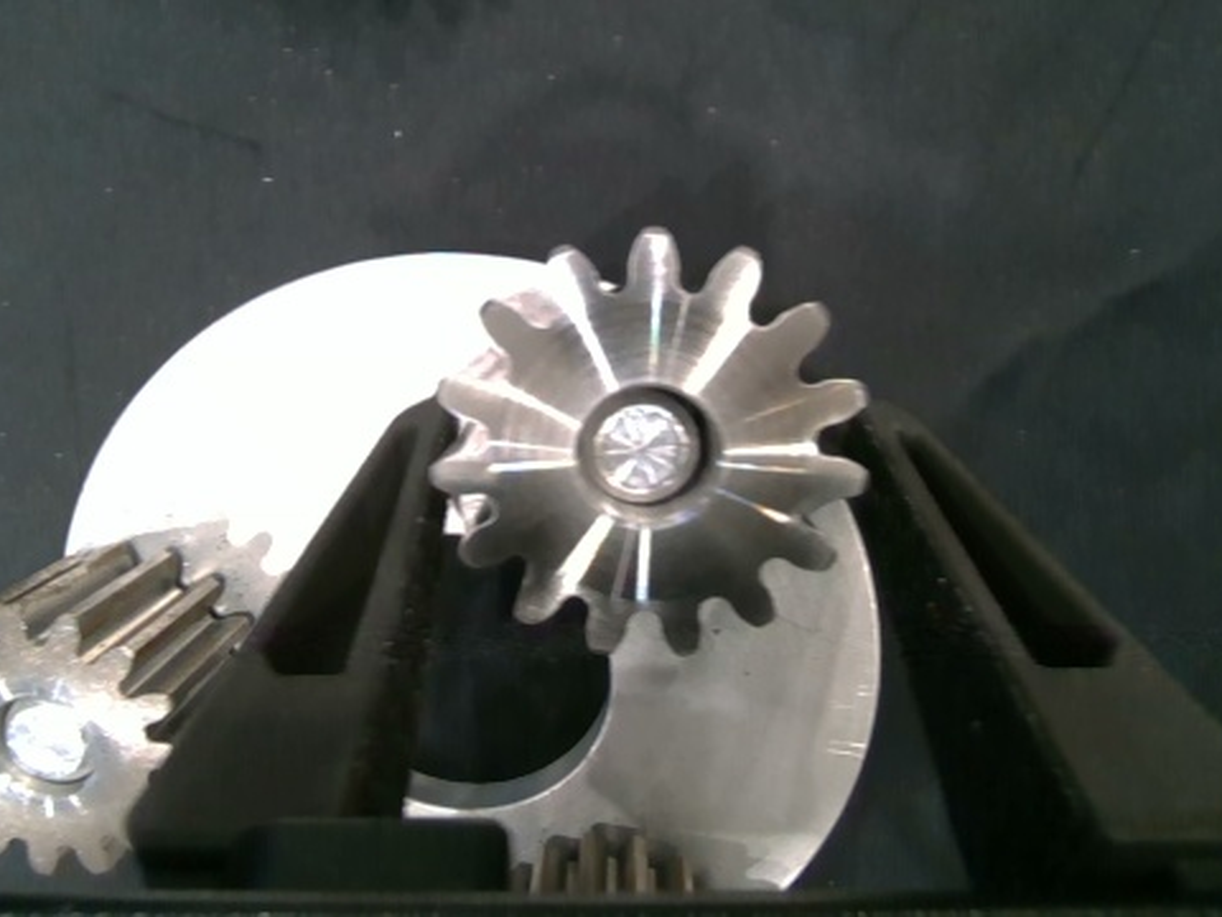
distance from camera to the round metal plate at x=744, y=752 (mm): 140
